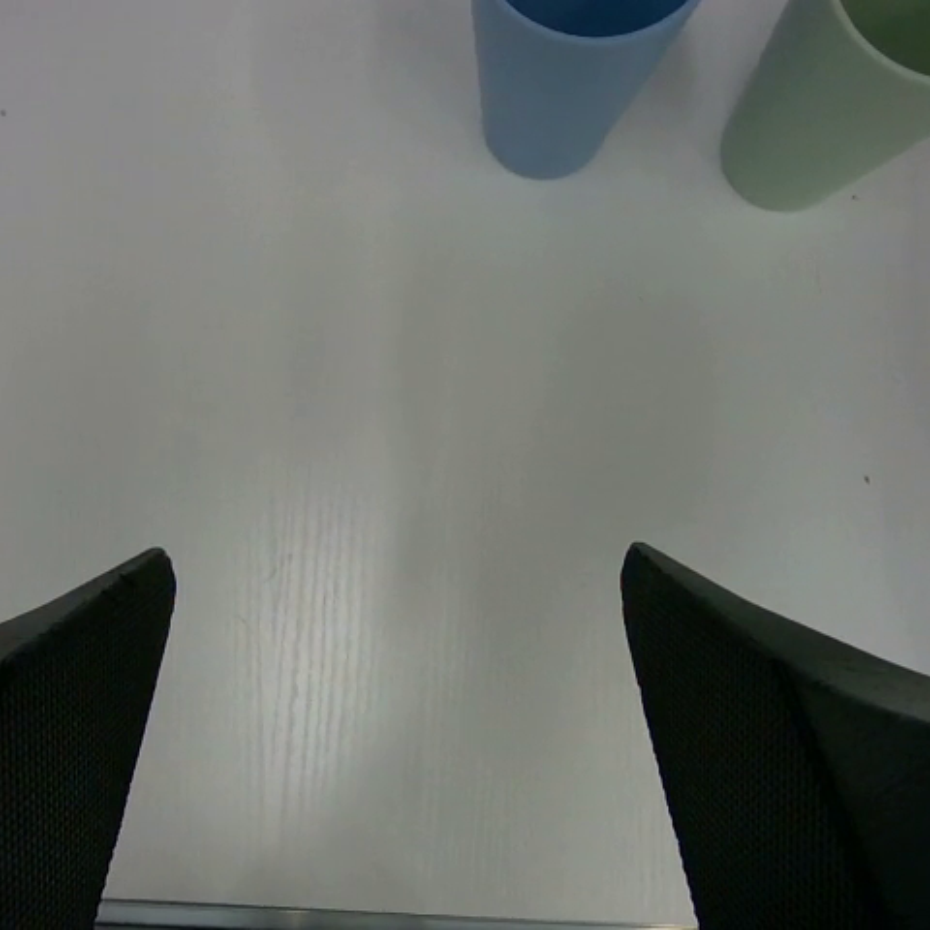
the pale green tumbler side relative to gripper (left/right): right
the blue cup L/R of the gripper: right
camera-to-blue cup distance: 262 mm
the pale green tumbler along-axis distance ahead of gripper: 183 mm
